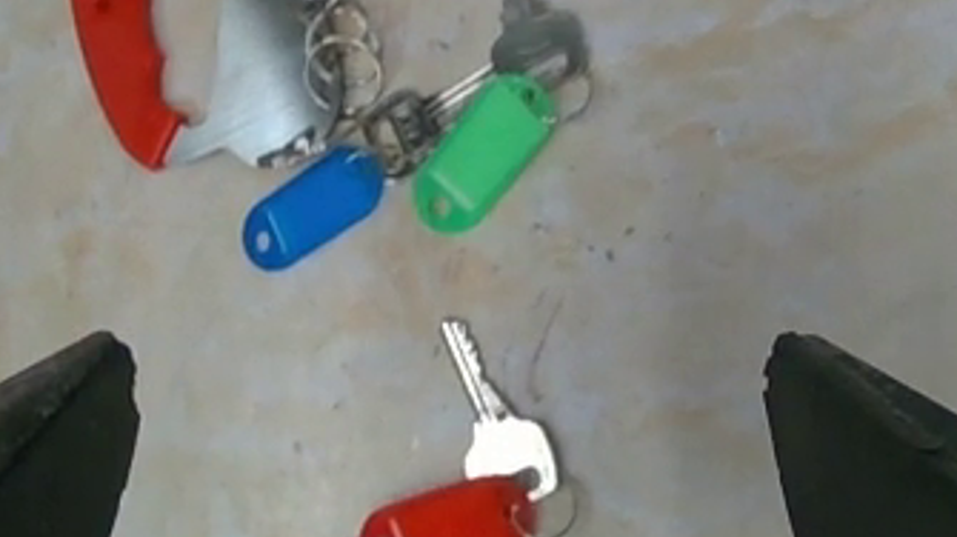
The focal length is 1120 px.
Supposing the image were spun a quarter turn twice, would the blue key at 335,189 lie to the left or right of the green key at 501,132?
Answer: Right
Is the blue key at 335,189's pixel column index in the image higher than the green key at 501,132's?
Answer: No
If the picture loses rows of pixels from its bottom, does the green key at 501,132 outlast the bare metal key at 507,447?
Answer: Yes
